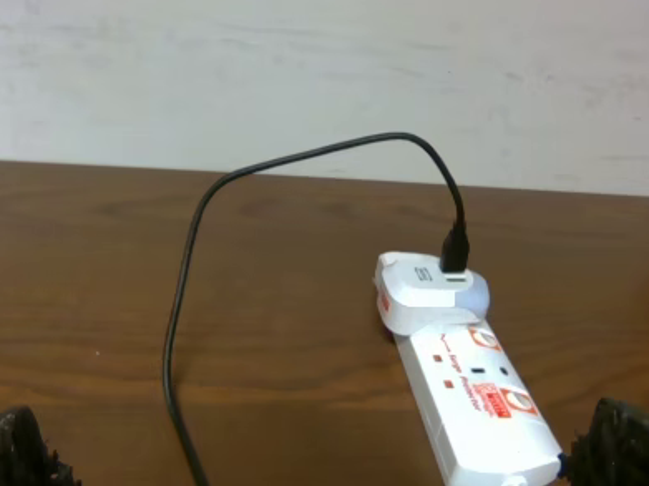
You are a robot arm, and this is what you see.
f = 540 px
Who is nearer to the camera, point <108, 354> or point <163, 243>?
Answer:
point <108, 354>
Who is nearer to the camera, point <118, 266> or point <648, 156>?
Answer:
point <118, 266>
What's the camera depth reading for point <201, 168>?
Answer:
612mm
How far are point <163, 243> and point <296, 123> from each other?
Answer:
217mm
